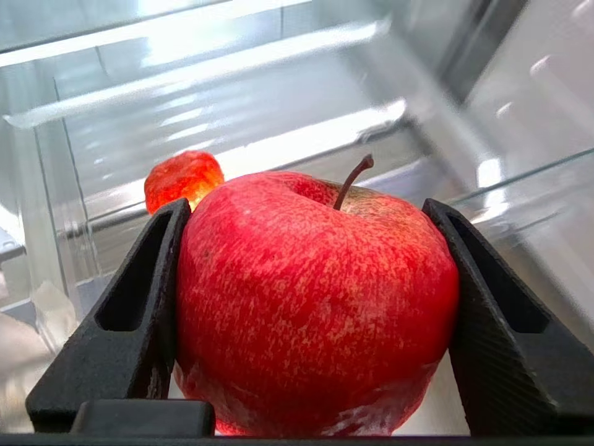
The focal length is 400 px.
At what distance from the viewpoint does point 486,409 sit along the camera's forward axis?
0.263 feet

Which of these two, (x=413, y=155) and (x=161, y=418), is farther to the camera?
(x=413, y=155)

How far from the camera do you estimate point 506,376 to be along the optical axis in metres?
0.07

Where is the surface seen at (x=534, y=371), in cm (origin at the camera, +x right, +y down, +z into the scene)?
(4.0, 2.5, 6.8)

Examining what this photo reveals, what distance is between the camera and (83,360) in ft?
0.21

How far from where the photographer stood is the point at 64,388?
59mm

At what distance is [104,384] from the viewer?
61 millimetres

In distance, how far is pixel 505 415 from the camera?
0.07m

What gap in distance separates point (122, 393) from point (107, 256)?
0.44 metres

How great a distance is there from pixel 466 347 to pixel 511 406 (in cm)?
1.7

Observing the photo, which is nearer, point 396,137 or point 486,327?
point 486,327

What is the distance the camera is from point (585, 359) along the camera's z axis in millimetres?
72

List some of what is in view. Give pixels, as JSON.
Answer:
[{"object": "clear fridge drawer", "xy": [545, 180]}]

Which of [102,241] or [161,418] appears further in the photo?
[102,241]

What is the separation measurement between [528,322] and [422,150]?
0.43 metres

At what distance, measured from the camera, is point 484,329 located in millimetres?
81

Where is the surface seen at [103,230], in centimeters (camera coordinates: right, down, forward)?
(-23.2, 0.9, 46.4)
